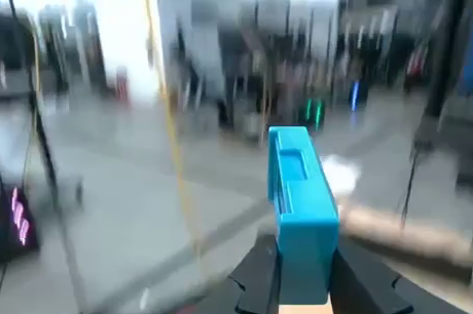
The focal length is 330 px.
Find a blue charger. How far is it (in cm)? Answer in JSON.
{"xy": [301, 198], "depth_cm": 9.7}
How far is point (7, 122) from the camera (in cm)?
276.1
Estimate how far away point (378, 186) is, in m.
2.98
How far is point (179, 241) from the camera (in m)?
2.21
